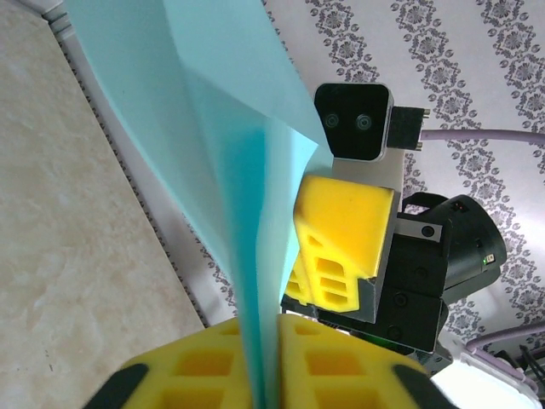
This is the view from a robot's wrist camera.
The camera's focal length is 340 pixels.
Check whether point (397, 80) lies at a greater depth than point (400, 300). Return JSON. -> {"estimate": true}
What is the depth value of point (329, 255) in centimetres? Return JSON. -> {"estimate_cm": 11.4}
What's the distance to point (92, 337) from the camera position in centimetres? Return JSON. -> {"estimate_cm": 38.7}
What depth would a depth sensor at the camera report for point (171, 278) in centimetres? Return JSON. -> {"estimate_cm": 62.1}
which is deeper point (348, 371) or point (518, 279)
Return JSON. -> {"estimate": "point (518, 279)"}
